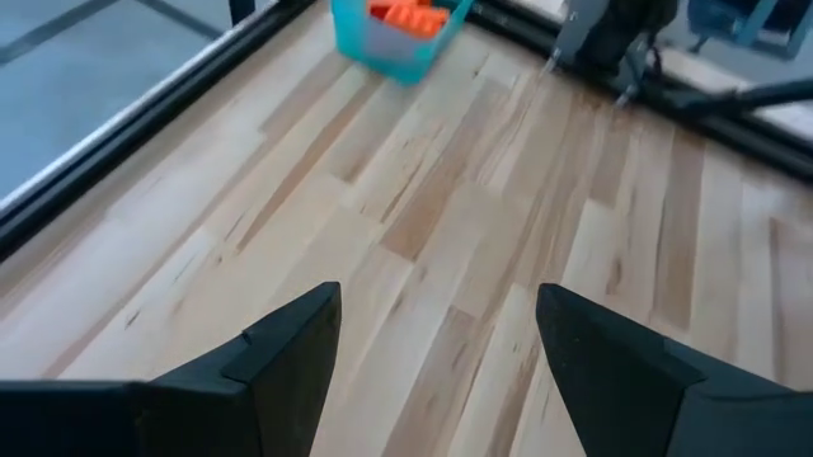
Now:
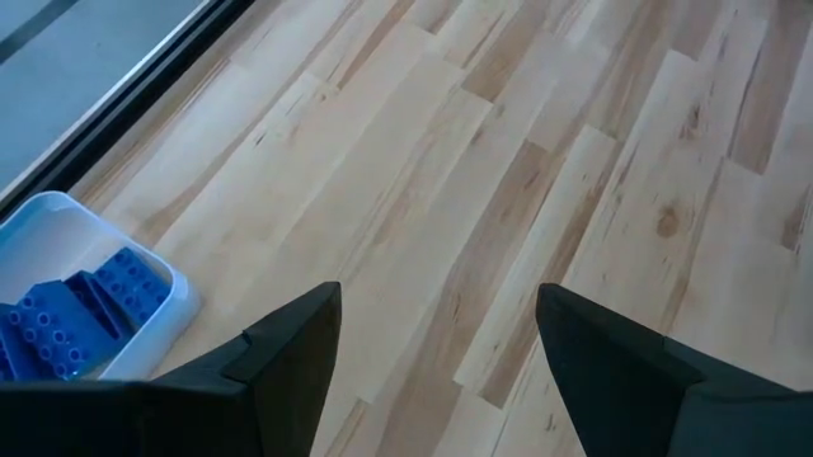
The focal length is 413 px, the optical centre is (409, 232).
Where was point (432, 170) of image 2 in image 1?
[346, 350]
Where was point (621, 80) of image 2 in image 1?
[545, 233]
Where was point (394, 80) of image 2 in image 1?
[304, 239]
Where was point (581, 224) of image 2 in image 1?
[515, 407]
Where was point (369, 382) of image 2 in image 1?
out of view
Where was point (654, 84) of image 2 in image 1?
[577, 236]
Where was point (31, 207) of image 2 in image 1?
out of view
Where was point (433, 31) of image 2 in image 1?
[350, 180]
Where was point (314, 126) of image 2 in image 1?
[204, 299]
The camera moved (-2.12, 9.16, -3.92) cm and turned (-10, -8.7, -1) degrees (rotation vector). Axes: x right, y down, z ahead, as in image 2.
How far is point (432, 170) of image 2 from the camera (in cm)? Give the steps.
In image 1: (346, 350)
Lens distortion: small
With the camera's turn undone = (346, 350) rotated by (10, 8.7, 1) degrees = (409, 273)
Disparity in y = 273 - 170 = 103 px
Pixels from centre = 273 - 232 = 41 px
Depth = (focal length · move down - pixels from centre · move ahead) / disparity = (413 · 9.16 - 41 · (-3.92)) / 103 = (3783.08 - (-160.72)) / 103 = 3943.8 / 103 = 38.3 cm
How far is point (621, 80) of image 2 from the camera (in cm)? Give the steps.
In image 1: (545, 233)
Lens distortion: small
With the camera's turn undone = (545, 233) rotated by (10, 8.7, 1) degrees = (622, 161)
Disparity in y = 161 - 80 = 81 px
Pixels from centre = 161 - 232 = -71 px
Depth = (focal length · move down - pixels from centre · move ahead) / disparity = (413 · 9.16 - (-71) · (-3.92)) / 81 = (3783.08 - 278.32) / 81 = 3504.76 / 81 = 43.3 cm
